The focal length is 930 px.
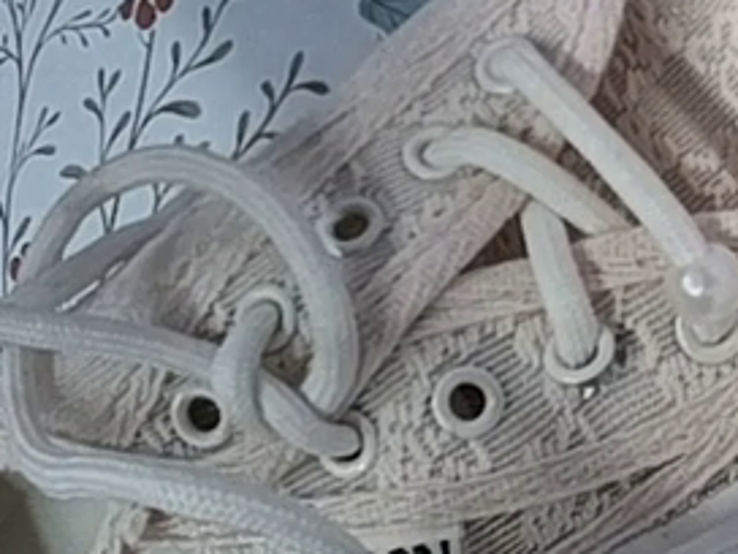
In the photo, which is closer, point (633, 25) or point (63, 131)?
point (633, 25)

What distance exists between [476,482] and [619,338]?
24 mm

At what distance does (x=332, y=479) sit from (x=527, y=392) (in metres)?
0.026

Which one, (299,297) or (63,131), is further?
(63,131)

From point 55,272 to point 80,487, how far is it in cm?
3.2

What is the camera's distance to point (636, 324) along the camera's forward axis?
108 mm

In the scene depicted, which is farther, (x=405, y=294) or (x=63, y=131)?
(x=63, y=131)

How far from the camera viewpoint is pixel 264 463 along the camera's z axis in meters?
0.112

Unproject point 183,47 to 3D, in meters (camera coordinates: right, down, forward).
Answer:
(-0.045, -0.054, 0.214)

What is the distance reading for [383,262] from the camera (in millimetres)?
112

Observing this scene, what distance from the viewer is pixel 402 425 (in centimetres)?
11.0

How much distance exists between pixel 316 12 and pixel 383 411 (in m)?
0.115

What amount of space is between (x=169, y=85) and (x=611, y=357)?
143mm

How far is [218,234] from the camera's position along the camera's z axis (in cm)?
11.8

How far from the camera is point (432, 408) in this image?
10.9 cm

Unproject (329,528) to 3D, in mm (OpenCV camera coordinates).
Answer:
(-5, 29, 106)

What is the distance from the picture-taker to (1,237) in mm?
232

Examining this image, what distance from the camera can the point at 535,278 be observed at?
4.37 inches

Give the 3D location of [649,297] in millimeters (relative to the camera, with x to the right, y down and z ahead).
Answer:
(33, 3, 107)

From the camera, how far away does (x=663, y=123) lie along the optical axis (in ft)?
0.411
